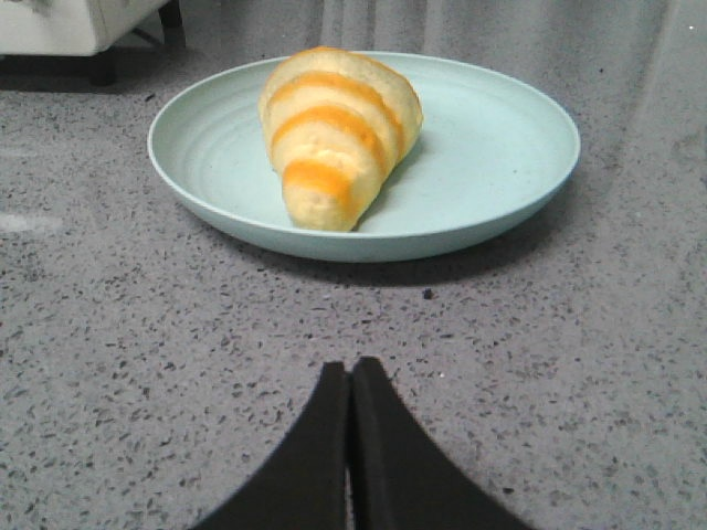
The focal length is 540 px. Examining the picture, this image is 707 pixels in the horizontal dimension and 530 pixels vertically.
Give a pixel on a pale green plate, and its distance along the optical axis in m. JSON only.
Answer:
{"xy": [497, 144], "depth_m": 0.294}

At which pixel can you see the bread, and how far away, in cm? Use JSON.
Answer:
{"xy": [337, 126], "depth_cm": 23.1}

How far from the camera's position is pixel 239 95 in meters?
0.317

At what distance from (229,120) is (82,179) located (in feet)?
0.270

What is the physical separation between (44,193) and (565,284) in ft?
0.777

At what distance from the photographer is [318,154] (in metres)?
0.228

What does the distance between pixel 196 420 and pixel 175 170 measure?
0.426 feet

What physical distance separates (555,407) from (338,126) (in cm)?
13.9

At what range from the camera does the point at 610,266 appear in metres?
0.217

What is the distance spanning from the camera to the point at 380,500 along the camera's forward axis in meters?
0.066

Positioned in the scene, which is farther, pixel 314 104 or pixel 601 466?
pixel 314 104

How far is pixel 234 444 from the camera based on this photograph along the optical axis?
0.501ft

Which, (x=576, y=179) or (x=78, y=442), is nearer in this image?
(x=78, y=442)

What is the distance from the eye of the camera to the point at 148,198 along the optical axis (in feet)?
0.844

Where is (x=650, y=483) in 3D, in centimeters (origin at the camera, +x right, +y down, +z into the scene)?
(7.7, 6.1, 14.4)

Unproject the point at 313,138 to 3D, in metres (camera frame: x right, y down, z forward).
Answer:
(-0.019, -0.049, 0.231)

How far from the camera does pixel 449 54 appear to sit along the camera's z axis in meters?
0.435

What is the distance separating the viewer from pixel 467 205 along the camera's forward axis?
24.7 centimetres

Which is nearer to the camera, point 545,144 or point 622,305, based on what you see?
point 622,305
